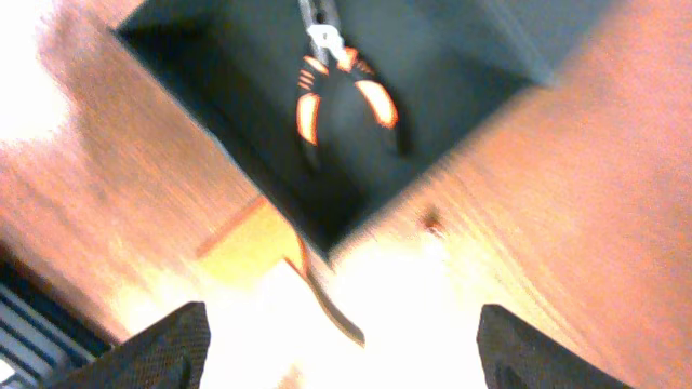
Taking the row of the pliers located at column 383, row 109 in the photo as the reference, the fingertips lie below it.
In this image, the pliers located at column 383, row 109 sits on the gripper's right.
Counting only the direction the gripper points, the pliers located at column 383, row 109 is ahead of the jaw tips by 0.219 meters.
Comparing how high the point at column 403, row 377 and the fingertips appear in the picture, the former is lower.
